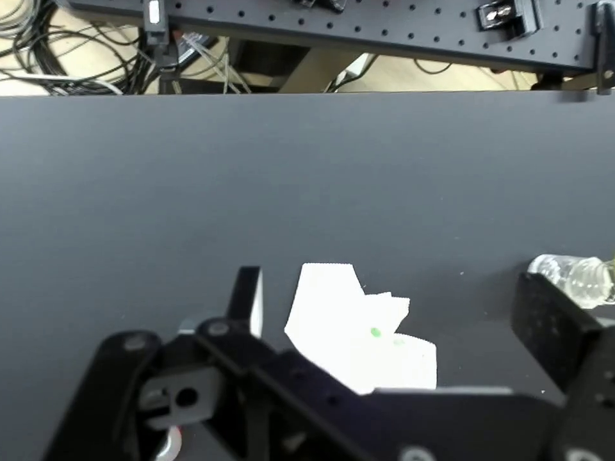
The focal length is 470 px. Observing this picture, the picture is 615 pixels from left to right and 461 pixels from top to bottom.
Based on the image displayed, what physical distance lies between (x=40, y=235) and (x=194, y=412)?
40.4 cm

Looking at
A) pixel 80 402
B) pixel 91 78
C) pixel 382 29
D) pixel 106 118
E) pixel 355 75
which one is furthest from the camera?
pixel 355 75

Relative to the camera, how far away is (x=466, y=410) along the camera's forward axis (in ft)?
0.302

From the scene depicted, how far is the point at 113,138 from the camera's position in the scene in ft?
1.493

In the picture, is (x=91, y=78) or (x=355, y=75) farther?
(x=355, y=75)

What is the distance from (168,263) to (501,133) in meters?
0.403

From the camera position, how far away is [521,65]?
569 mm

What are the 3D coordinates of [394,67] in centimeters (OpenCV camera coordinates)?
(26.2, -49.3, 142.8)

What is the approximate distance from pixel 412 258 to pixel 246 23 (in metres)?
0.309

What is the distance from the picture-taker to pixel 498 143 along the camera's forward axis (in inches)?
21.76

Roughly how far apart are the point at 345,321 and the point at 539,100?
34.7 centimetres

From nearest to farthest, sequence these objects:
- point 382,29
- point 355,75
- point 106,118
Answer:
1. point 106,118
2. point 382,29
3. point 355,75

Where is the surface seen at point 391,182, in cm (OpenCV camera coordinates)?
(9.4, -5.3, 52.5)

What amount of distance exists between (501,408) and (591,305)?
503mm

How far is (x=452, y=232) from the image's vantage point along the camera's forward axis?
1.793ft

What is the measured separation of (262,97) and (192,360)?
411 mm

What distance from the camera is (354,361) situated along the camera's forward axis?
0.518m

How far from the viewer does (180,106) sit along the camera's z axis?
1.533 ft

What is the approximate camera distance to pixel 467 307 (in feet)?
1.830

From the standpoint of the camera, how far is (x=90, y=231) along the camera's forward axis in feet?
1.498

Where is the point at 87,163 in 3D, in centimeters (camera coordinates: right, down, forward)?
(-21.3, -6.5, 45.1)

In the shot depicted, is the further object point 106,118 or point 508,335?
point 508,335

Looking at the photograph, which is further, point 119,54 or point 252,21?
point 119,54
